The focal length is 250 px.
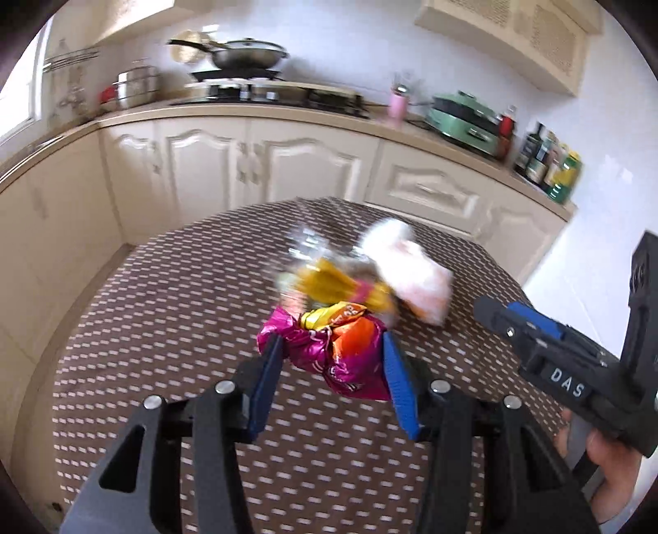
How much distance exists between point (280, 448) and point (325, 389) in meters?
0.06

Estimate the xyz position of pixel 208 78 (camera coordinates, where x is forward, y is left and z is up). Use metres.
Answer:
(0.674, 0.474, 0.760)

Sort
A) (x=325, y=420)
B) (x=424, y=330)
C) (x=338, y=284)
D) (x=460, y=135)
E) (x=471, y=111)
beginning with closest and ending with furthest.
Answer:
(x=325, y=420), (x=338, y=284), (x=424, y=330), (x=471, y=111), (x=460, y=135)

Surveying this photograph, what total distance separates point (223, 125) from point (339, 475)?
0.88m

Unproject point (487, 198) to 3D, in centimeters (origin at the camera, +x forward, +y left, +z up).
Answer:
(70.4, -52.1, 25.2)

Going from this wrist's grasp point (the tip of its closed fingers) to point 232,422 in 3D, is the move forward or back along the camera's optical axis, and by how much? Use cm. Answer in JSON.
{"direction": "back", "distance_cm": 6.7}

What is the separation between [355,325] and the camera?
120mm

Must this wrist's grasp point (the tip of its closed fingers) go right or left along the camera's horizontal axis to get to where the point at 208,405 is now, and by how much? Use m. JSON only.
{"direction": "left", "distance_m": 0.038}

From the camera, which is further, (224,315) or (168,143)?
(168,143)

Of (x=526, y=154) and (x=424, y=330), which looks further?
(x=526, y=154)

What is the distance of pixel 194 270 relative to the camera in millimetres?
229

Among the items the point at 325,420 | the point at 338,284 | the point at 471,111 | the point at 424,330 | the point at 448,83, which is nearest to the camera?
the point at 325,420

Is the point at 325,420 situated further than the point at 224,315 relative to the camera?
No

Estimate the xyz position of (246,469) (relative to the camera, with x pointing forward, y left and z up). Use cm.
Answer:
(11.5, 5.2, -12.0)

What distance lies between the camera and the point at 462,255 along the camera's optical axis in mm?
327

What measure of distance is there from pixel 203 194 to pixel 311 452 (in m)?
0.95

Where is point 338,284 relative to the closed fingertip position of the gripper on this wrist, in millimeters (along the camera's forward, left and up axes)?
(62, -6, 27)

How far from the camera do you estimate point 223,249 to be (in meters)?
0.26

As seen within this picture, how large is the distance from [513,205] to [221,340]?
93.4cm

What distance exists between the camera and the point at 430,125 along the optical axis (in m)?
0.84

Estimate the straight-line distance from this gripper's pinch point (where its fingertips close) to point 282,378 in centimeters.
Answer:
6.5

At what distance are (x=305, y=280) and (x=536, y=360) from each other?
6.52 inches

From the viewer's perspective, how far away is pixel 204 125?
2.162 ft

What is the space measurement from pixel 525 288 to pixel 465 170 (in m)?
0.66

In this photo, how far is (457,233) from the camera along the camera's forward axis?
0.81 meters

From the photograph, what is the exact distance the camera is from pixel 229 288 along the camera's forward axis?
221mm

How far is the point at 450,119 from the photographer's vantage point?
0.69m
